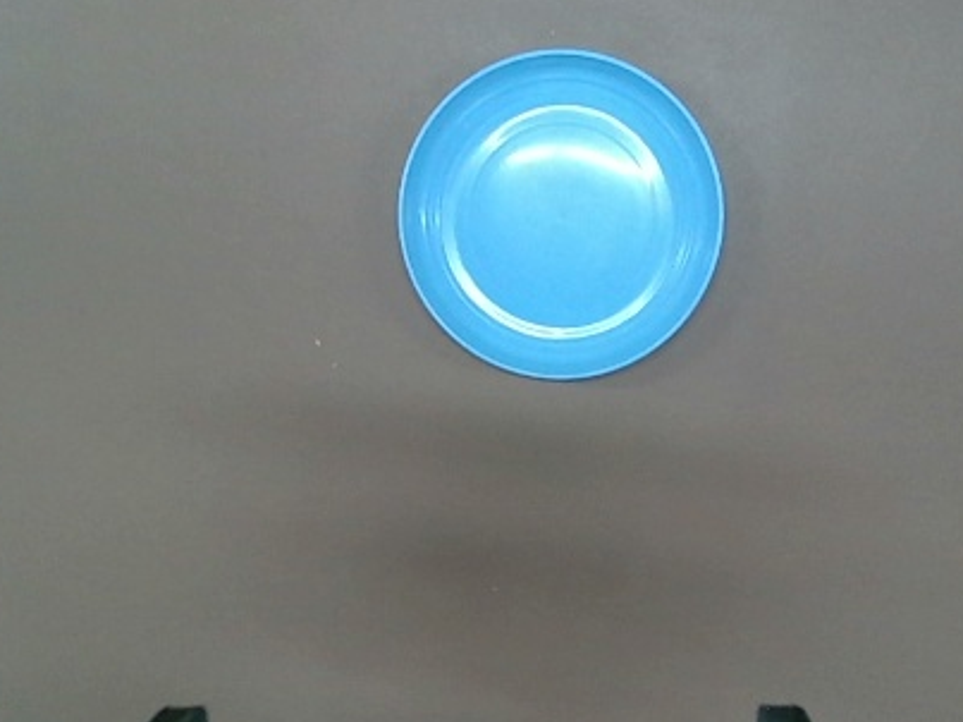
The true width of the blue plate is 19.6cm.
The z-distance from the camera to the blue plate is 57.1cm.
